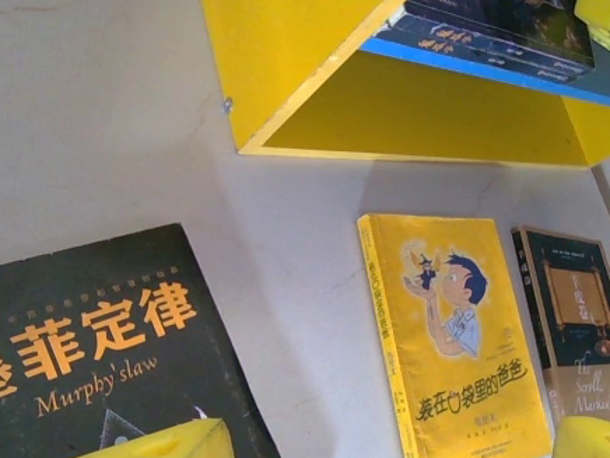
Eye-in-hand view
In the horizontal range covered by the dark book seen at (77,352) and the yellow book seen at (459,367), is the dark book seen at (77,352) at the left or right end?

left

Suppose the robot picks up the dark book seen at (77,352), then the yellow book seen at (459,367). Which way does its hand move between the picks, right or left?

right

